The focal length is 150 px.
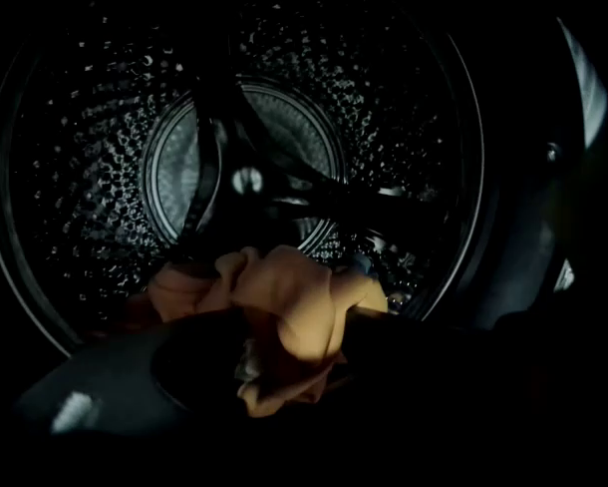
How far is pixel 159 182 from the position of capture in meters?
0.253

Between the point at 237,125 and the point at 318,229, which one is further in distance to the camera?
the point at 318,229

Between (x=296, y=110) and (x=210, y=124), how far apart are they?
0.208 meters

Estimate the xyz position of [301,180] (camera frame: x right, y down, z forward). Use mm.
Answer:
(-6, -174, 391)

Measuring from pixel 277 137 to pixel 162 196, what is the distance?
320 mm

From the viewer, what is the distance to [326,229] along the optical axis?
0.438 metres

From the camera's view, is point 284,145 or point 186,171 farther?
point 284,145

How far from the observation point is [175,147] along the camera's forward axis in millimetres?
240

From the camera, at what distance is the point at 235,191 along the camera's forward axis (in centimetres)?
35.8

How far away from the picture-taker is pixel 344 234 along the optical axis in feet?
1.223

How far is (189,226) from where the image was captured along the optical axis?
320mm

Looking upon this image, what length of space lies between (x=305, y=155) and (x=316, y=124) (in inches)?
3.35

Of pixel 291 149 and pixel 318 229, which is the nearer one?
pixel 291 149

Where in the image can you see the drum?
[75, 182]

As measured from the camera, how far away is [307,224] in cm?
44.0

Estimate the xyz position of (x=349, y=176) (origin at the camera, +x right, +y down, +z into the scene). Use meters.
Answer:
(0.121, -0.176, 0.367)

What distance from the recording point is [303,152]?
35.1cm

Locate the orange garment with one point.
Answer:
[292, 309]

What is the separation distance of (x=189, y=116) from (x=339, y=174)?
0.403 metres
